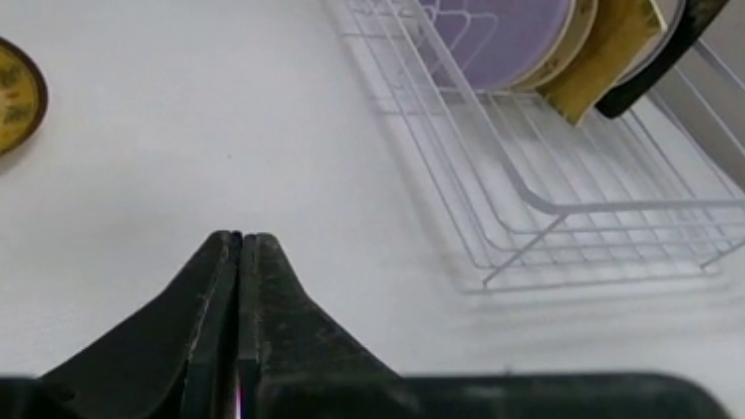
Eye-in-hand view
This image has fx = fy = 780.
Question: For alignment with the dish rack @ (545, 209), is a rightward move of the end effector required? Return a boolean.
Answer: True

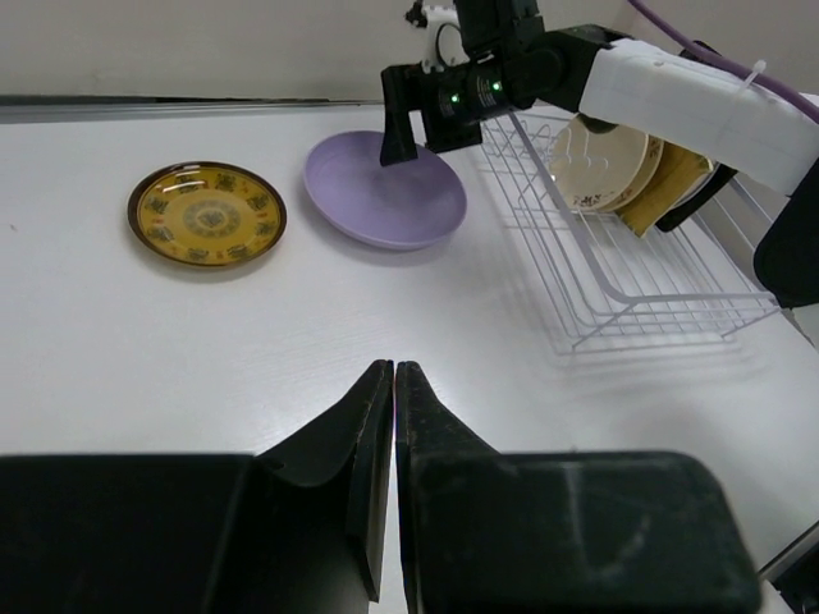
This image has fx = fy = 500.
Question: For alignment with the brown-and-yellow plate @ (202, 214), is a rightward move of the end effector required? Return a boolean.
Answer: False

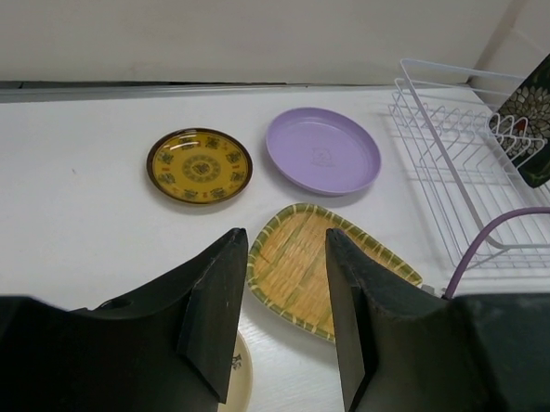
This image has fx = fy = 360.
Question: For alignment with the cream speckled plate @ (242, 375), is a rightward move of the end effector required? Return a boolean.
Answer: False

